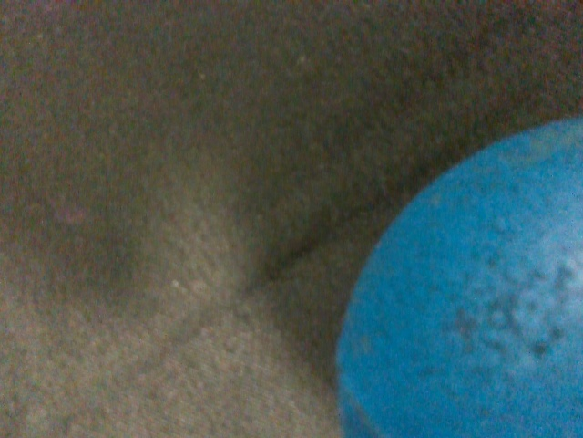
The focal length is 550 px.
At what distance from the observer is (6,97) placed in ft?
0.314

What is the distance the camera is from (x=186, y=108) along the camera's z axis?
0.094m

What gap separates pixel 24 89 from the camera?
0.096 m

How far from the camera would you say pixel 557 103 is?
0.092 metres

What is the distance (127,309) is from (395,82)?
0.195 ft

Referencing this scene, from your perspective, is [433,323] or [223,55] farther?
[223,55]

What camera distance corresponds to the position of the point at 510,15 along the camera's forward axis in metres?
0.093

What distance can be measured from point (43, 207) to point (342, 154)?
0.170 feet

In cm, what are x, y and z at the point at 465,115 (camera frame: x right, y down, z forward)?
(2.9, -1.7, 9.3)

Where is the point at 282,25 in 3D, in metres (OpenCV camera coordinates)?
(-0.002, -0.033, 0.094)

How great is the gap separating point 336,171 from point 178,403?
0.047 meters

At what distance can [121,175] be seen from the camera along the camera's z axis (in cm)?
9.5

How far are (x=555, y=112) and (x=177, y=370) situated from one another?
0.250ft

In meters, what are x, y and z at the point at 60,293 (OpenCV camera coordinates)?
(-0.039, 0.012, 0.095)

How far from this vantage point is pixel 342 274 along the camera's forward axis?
93 millimetres

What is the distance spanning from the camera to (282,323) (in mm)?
93

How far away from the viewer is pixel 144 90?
9.5cm

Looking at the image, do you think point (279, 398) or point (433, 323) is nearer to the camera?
point (433, 323)

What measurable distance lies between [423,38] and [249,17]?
2.9 centimetres

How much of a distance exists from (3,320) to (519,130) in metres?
0.092
